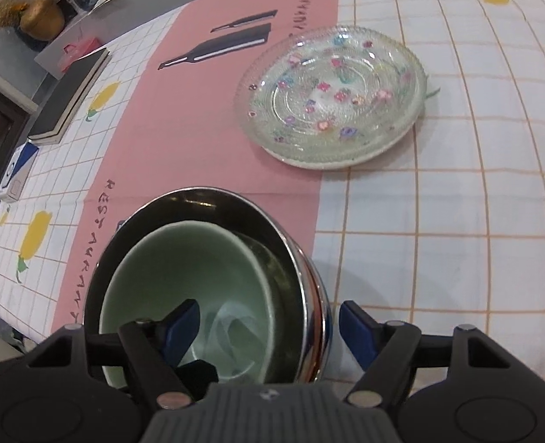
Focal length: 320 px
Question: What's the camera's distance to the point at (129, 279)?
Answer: Its depth is about 143mm.

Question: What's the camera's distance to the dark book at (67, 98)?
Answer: Its depth is about 501mm.

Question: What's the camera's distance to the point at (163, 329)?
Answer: Its depth is about 100mm.

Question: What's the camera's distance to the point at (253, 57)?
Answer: Its depth is about 338mm.

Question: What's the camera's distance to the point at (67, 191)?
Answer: Its depth is about 400mm.

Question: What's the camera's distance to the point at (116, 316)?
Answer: Its depth is about 140mm.

